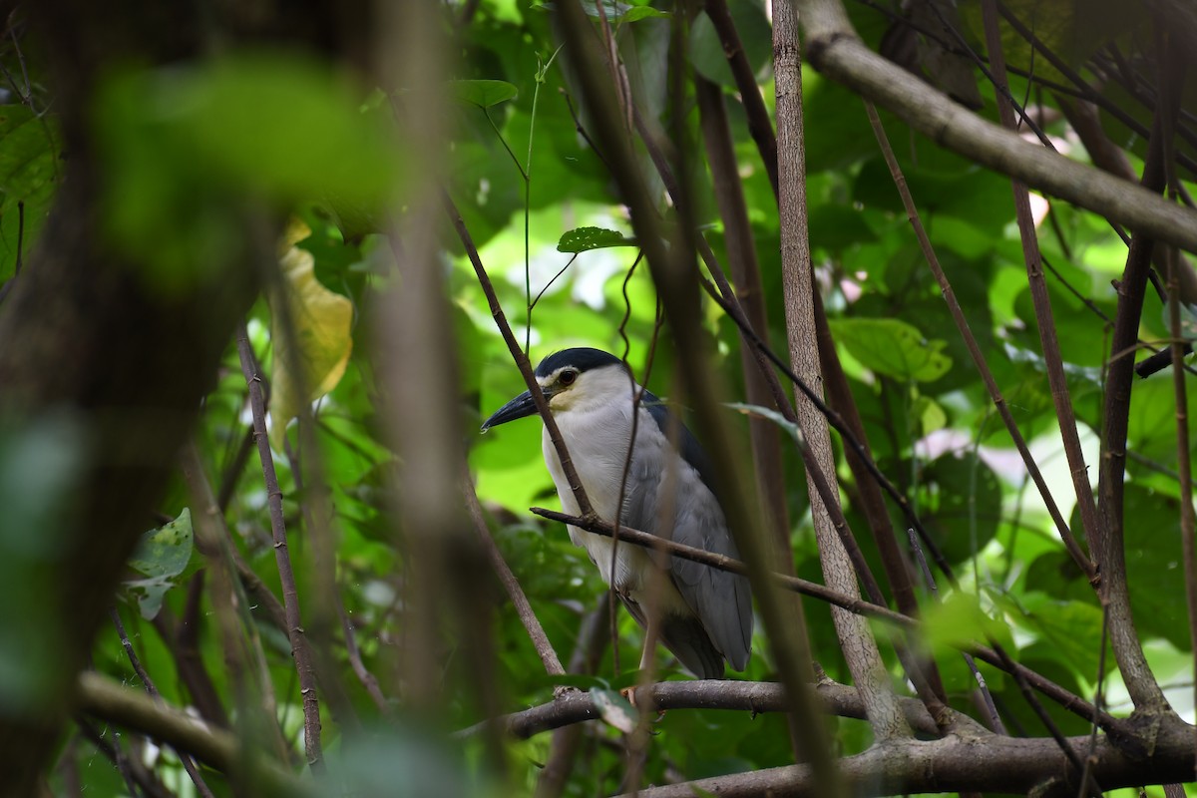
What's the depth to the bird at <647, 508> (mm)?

Approximately 1693 millimetres.

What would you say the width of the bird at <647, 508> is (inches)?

Approximately 6.5 inches.

